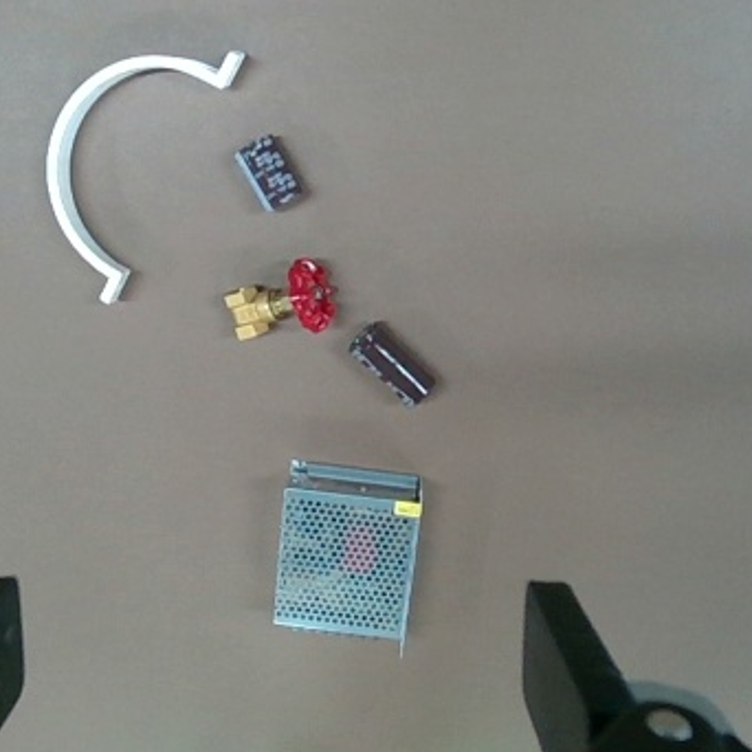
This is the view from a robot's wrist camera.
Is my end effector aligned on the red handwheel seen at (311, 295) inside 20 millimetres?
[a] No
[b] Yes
[a] No
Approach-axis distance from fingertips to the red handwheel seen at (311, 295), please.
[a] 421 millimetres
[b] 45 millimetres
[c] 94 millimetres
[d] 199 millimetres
[a] 421 millimetres
